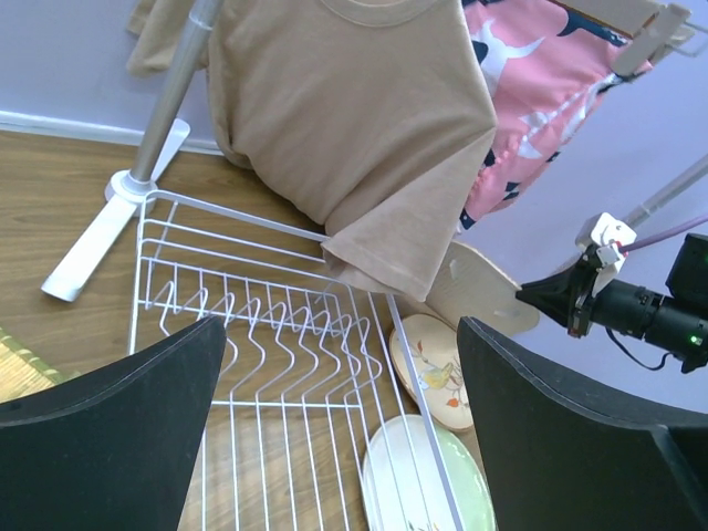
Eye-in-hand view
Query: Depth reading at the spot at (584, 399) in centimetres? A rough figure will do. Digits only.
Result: 8
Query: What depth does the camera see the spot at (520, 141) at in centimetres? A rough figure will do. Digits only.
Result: 42
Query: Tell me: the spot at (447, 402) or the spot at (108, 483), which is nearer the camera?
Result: spot at (108, 483)
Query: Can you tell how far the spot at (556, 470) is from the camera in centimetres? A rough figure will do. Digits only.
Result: 8
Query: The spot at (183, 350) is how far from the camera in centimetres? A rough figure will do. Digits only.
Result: 12
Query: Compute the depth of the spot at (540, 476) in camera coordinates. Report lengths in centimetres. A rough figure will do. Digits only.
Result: 8
